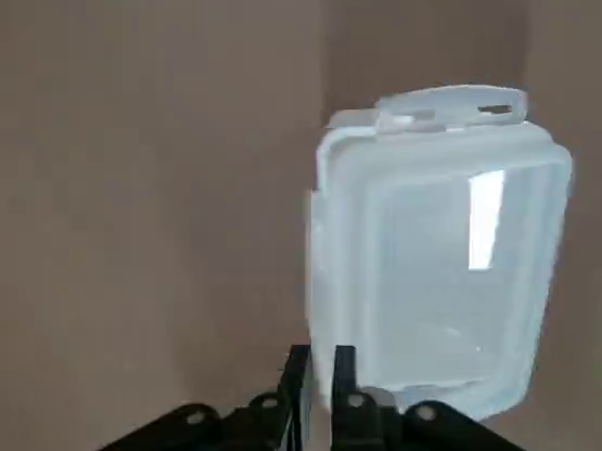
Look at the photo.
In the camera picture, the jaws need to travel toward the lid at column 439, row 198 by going up.
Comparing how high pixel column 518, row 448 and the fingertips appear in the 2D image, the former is lower.
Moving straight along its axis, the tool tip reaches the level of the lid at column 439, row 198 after 17.4 centimeters.
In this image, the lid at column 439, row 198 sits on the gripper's right.
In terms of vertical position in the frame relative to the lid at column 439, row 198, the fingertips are further down.
